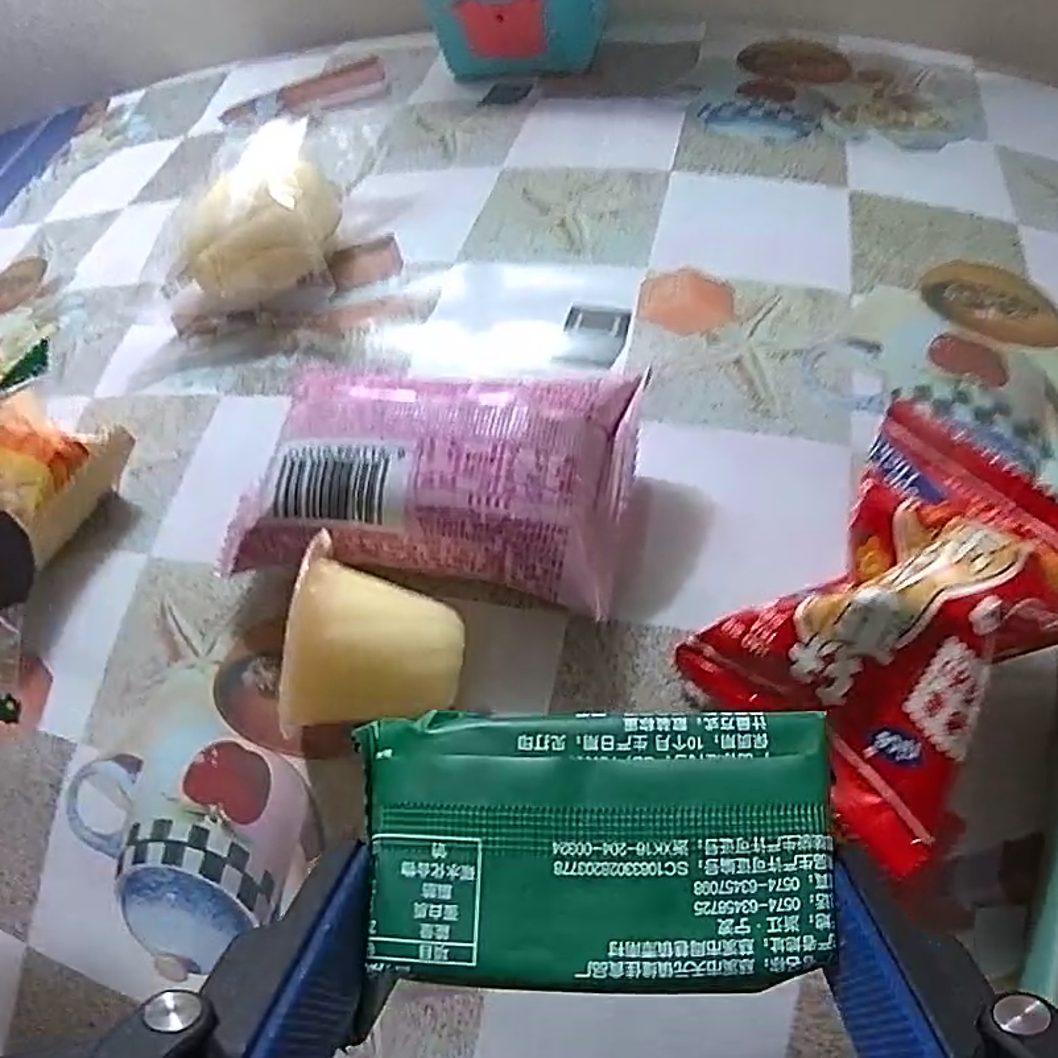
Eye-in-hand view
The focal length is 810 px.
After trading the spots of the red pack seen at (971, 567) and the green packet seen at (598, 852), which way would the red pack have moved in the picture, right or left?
left
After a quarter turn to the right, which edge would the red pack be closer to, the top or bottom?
bottom
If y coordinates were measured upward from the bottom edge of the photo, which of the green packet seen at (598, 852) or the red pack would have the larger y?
the red pack
